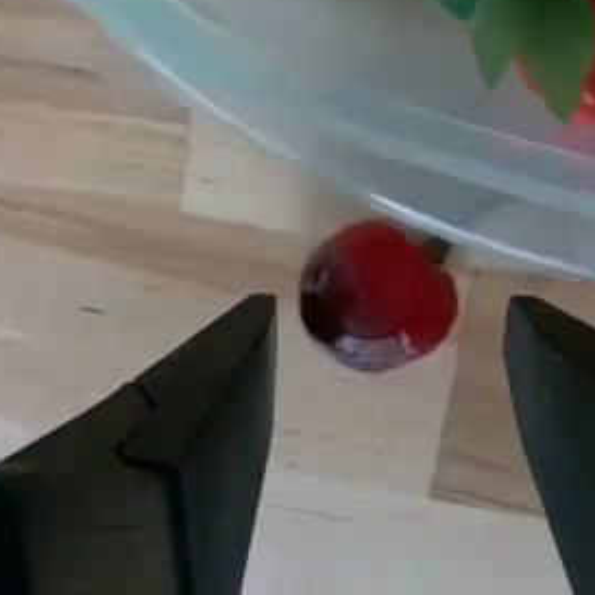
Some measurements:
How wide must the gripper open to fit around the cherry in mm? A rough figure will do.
23
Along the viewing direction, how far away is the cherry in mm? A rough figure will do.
100
